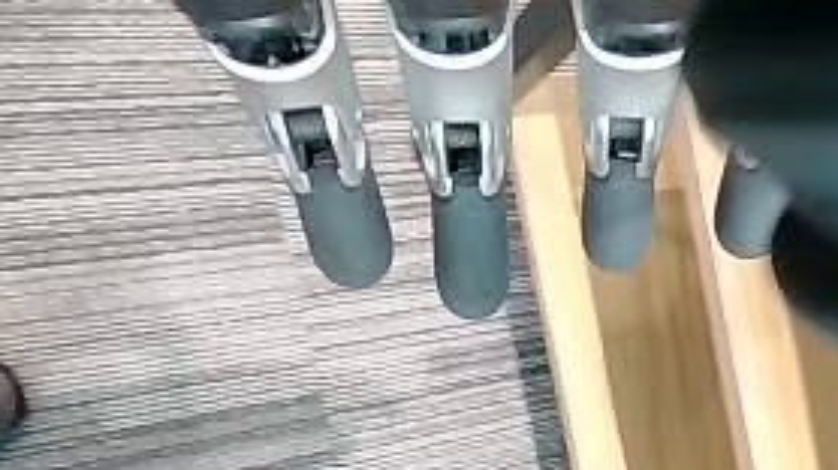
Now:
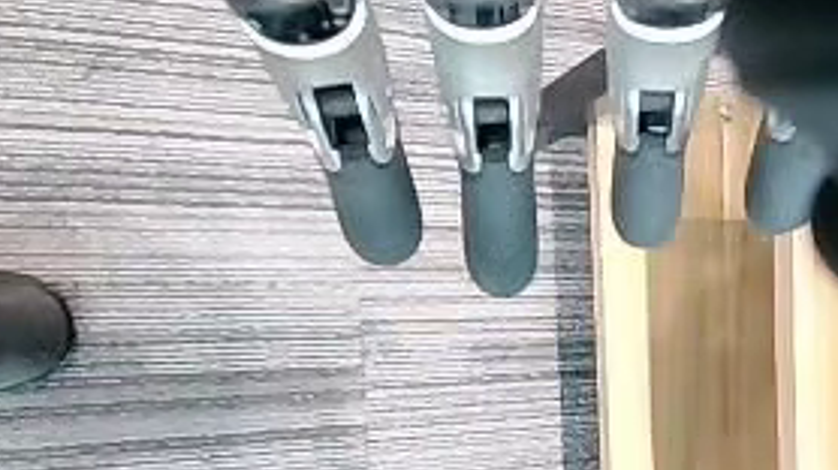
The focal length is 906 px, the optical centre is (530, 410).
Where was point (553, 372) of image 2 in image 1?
[514, 372]
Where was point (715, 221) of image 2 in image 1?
hidden
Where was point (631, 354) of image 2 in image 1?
[582, 338]
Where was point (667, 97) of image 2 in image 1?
moved
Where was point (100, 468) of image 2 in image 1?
out of view
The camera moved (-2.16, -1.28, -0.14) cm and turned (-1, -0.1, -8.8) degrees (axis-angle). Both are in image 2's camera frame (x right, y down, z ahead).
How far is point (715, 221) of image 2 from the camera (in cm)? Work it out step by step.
Same point in image 1: hidden, so can't triangulate
Depth by eye: about 55.0 cm
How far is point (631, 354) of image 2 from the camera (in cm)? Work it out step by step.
Same point in image 1: (582, 338)
Lens distortion: small
Corrected for the turn = (582, 338) rotated by (1, 0.1, 8.8) degrees = (595, 331)
Parallax in x = 595 - 631 = -36 px
Pixels from centre = 595 - 530 = 65 px
Depth = (focal length * move right - pixels from centre * move ahead) / parallax = (906 * (-2.16) - 65 * (-0.14)) / (-36) = (-1956.96 - (-9.1)) / (-36) = -1947.86 / (-36) = 54.1 cm
